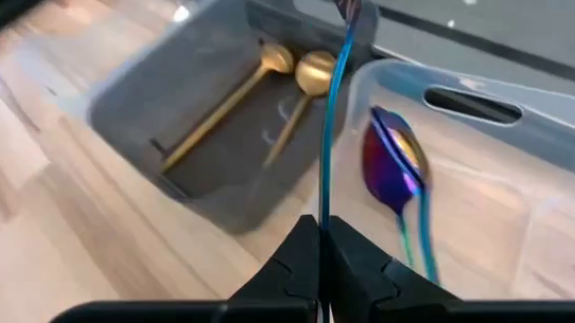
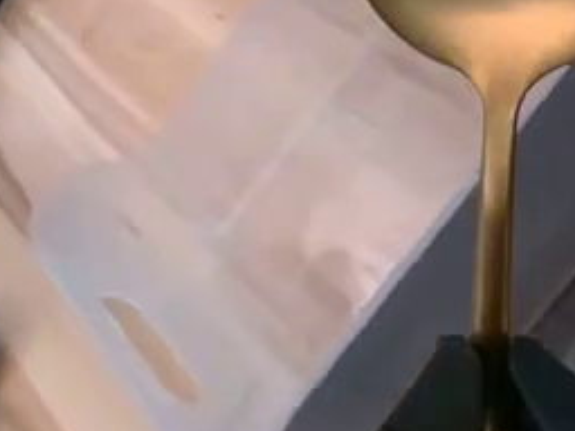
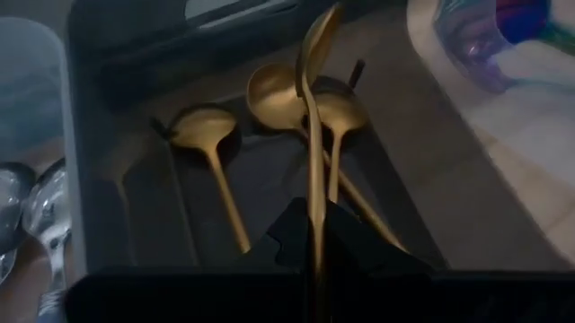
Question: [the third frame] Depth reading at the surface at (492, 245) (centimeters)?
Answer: about 15.7 centimetres

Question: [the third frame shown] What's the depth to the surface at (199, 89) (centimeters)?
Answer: about 18.3 centimetres

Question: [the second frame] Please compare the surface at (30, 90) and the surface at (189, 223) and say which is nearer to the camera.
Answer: the surface at (189, 223)

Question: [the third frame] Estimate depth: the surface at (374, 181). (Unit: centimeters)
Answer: about 16.8 centimetres

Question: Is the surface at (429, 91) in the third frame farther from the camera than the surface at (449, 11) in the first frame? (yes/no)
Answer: no

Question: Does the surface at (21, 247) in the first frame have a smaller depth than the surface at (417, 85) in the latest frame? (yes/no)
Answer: no

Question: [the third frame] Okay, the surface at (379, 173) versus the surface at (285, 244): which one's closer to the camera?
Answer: the surface at (285, 244)

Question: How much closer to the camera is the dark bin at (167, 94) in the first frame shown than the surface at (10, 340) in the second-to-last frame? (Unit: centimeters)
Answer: 9.9 centimetres

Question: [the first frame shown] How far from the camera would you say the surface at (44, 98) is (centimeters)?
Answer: about 41.7 centimetres

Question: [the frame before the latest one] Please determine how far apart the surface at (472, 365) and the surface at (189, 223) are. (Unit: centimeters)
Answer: about 27.9 centimetres

